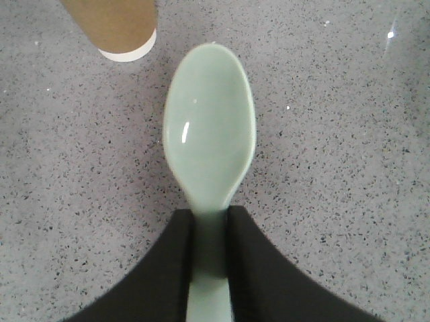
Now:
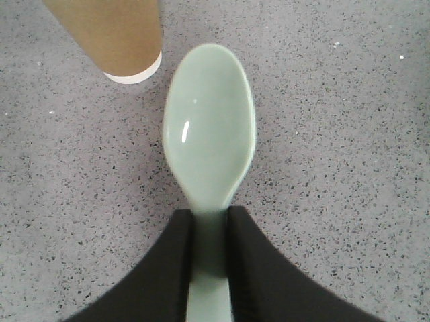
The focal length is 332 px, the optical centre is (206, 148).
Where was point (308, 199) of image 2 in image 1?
[297, 170]
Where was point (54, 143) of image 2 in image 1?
[52, 119]
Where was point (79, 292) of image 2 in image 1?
[76, 259]
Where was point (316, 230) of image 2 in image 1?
[305, 199]
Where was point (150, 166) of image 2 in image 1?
[146, 140]
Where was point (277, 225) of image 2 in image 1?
[267, 195]
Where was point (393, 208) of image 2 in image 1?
[380, 179]
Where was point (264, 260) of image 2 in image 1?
on the gripper
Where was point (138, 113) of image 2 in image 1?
[133, 89]
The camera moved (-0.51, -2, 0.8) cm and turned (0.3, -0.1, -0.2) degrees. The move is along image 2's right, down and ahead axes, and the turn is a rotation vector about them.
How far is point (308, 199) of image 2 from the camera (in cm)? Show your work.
Same point in image 1: (297, 170)
Lens distortion: small
Corrected for the turn = (297, 170) rotated by (-0.3, 0.1, 0.2) degrees = (298, 172)
Disparity in y = 172 - 199 = -27 px
Pixels from centre = 172 - 148 = 24 px
Depth = (focal length * move down - pixels from centre * move ahead) / disparity = (332 * (-2) - 24 * 0.8) / (-27) = (-664 - 19.2) / (-27) = -683.2 / (-27) = 25.3 cm
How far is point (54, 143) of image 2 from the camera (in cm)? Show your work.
Same point in image 1: (52, 119)
Lens distortion: small
Corrected for the turn = (52, 119) rotated by (-0.3, 0.1, 0.2) degrees = (53, 120)
Disparity in y = 120 - 143 = -23 px
Pixels from centre = 120 - 148 = -28 px
Depth = (focal length * move down - pixels from centre * move ahead) / disparity = (332 * (-2) - (-28) * 0.8) / (-23) = (-664 - (-22.4)) / (-23) = -641.6 / (-23) = 27.9 cm
